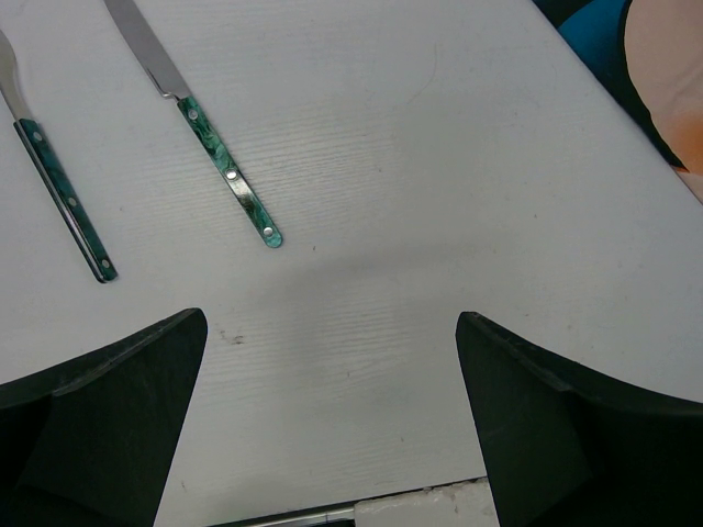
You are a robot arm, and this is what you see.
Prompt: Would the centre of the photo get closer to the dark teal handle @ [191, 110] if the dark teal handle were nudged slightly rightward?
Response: Yes.

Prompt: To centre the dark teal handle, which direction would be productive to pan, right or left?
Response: Left.

